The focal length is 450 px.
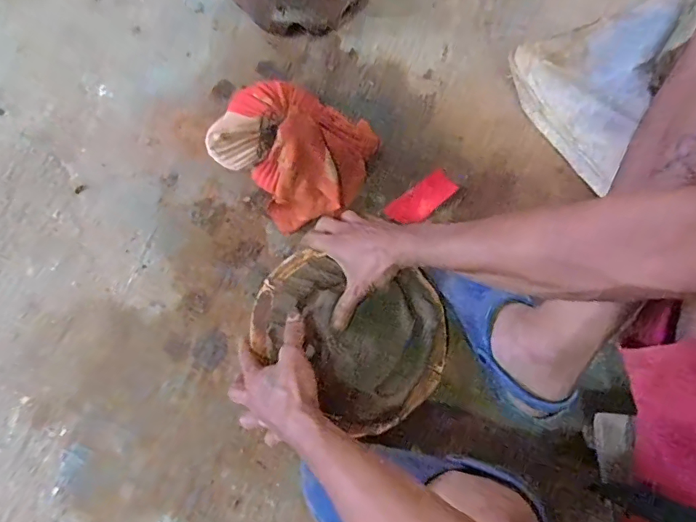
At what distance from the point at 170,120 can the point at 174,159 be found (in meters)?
0.07

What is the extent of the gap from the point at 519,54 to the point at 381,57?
222 millimetres

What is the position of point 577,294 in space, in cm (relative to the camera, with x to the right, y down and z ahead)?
(19.7, 2.9, 38.7)

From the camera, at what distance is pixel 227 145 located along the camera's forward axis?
0.61 m

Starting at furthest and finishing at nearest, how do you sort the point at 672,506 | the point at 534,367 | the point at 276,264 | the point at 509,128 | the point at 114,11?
1. the point at 114,11
2. the point at 509,128
3. the point at 276,264
4. the point at 534,367
5. the point at 672,506

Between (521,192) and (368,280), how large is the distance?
297 millimetres

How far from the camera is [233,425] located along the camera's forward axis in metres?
0.56

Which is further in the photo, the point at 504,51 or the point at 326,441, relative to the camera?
the point at 504,51

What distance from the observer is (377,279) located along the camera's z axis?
51.2cm

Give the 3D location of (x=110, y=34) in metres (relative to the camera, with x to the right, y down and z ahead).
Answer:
(-0.398, -0.380, 0.757)

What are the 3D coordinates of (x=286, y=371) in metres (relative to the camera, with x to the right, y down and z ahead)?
(-0.062, 0.111, 0.453)

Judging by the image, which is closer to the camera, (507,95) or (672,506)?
(672,506)

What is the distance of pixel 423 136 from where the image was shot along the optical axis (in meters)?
0.69

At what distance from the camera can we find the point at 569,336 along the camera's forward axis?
45.2 cm

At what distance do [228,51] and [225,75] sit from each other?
0.159ft

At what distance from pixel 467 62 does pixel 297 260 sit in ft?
1.49

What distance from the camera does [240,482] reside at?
53.3cm

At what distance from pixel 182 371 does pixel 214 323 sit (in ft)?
0.23

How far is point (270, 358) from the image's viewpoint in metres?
0.53

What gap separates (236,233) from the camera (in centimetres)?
64.5

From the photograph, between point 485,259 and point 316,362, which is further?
point 316,362

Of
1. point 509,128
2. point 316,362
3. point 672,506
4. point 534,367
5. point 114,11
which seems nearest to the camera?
point 672,506

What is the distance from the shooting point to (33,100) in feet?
2.33
